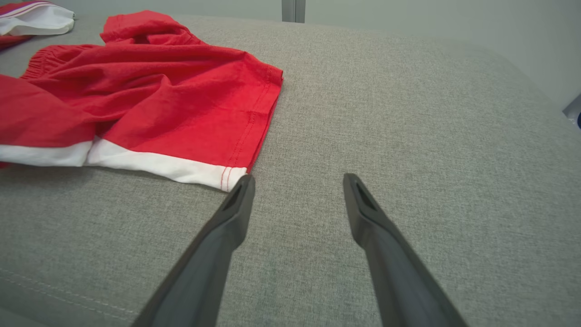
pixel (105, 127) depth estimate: 18.1 centimetres
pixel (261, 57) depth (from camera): 27.6 centimetres
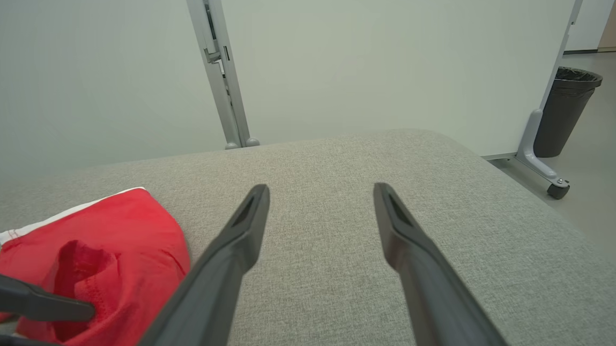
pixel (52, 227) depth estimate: 27.4 centimetres
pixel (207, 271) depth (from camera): 6.7 centimetres
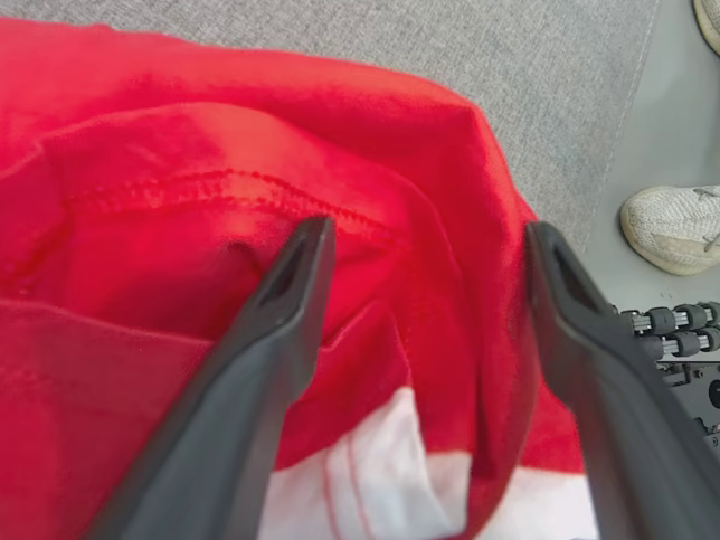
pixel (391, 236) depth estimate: 11.0 centimetres
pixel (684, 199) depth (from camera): 61.8 centimetres
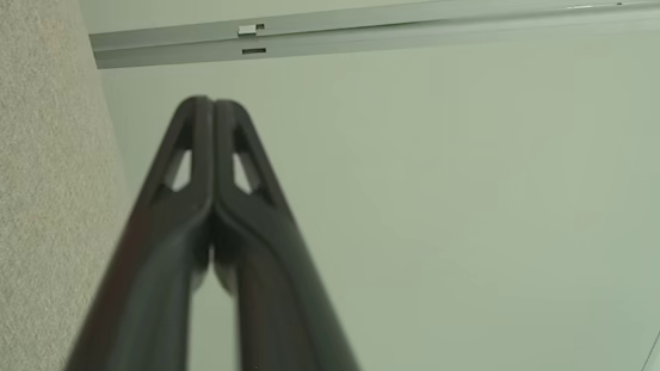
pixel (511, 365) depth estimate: 132.8 centimetres
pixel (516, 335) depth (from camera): 126.2 centimetres
